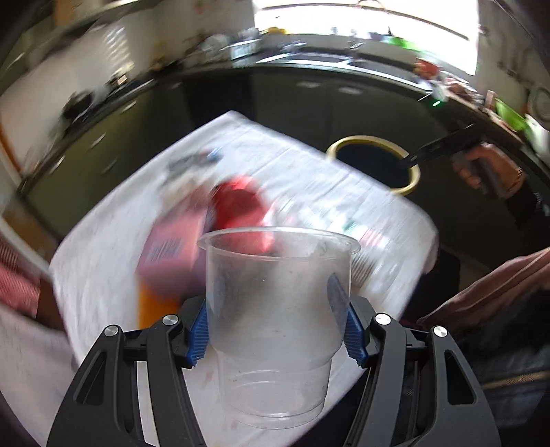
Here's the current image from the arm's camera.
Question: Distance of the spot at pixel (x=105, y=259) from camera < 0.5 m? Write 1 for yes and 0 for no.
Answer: 1

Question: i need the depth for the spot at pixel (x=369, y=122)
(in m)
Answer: ~0.726 m.

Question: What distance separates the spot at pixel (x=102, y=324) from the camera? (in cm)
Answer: ~22.1 cm.

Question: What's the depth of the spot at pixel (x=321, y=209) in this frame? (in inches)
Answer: ~12.5 in.

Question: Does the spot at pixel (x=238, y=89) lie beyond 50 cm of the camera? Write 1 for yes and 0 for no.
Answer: 1

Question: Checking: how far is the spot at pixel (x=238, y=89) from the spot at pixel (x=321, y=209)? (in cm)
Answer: ~96.0 cm.

